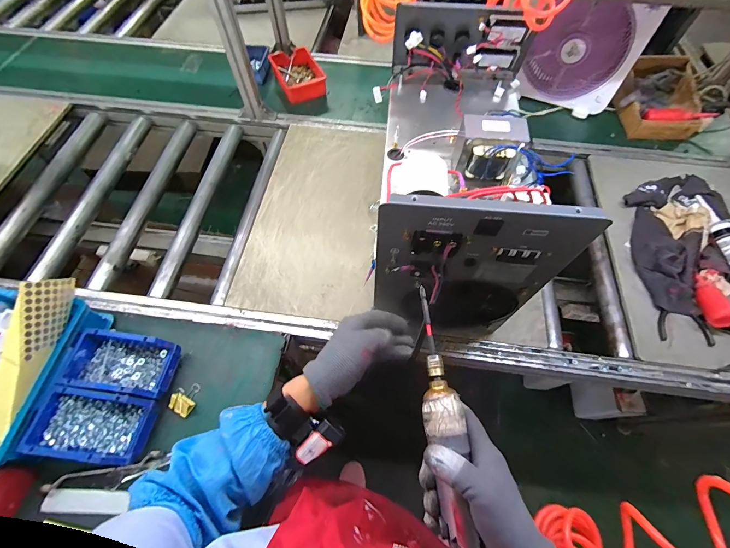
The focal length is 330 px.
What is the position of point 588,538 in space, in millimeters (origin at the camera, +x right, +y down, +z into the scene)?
(258, 305, 372)

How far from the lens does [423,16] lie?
60.8 cm

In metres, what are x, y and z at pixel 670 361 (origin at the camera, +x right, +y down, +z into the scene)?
(0.652, 0.187, 0.687)

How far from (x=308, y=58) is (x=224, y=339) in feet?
3.113

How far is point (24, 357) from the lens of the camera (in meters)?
0.530

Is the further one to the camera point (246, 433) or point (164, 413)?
point (164, 413)

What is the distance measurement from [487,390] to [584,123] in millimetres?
1016

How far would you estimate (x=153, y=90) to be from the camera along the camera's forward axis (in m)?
1.074

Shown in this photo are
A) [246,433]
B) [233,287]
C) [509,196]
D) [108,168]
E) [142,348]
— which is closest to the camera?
[246,433]

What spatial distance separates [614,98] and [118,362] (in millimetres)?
1442

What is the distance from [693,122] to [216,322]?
4.480ft

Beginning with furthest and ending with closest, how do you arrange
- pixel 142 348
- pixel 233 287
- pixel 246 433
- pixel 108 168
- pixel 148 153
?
pixel 148 153 → pixel 108 168 → pixel 233 287 → pixel 142 348 → pixel 246 433

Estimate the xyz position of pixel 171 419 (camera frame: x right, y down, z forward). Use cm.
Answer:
(-34.8, 26.2, 60.0)

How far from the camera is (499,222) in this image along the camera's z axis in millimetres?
375

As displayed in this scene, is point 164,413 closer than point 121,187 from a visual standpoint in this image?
Yes

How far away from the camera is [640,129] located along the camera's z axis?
937 mm

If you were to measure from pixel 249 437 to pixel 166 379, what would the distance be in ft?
1.159

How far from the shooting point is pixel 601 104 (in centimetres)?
97.7

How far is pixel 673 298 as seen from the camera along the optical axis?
2.309ft

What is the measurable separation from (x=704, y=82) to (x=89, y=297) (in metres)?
1.851

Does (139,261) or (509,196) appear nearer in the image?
(509,196)

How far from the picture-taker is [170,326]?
27.38 inches

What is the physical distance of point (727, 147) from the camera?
0.969 m
